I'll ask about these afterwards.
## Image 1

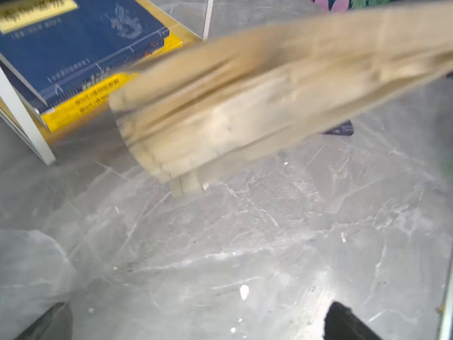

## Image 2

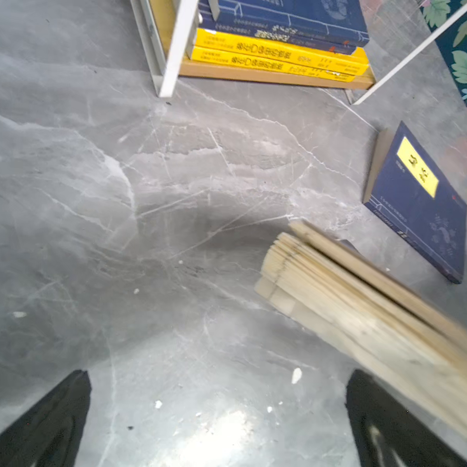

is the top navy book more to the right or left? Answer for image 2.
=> Right.
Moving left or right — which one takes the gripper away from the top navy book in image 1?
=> Right.
